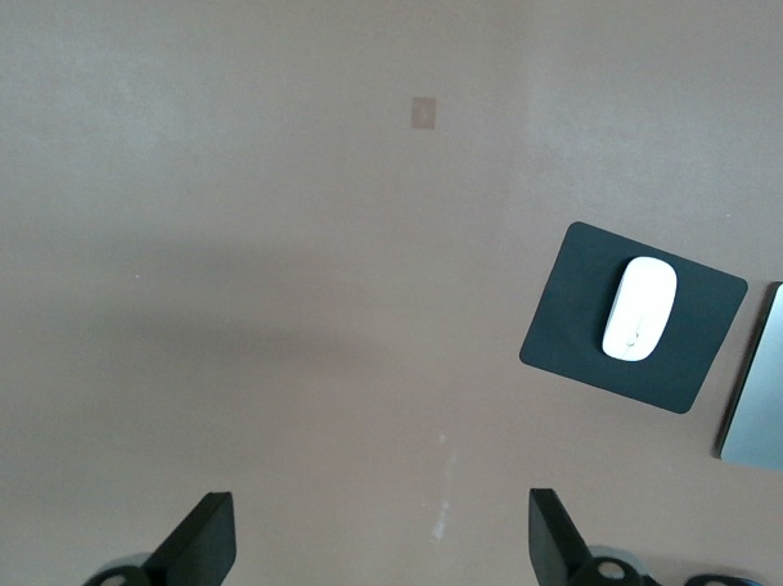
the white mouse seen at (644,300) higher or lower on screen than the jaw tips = higher
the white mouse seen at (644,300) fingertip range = 0.434 meters
